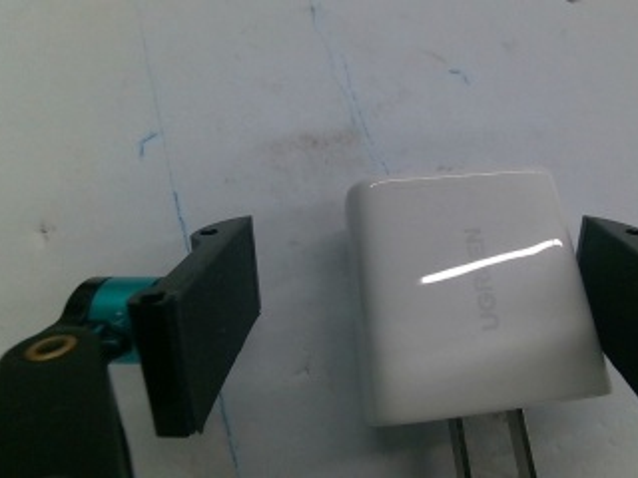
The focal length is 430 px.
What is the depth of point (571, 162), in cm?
12.9
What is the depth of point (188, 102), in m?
0.125
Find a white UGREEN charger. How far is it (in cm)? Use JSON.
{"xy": [477, 343], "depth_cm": 7.8}
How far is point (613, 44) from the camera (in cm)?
14.8
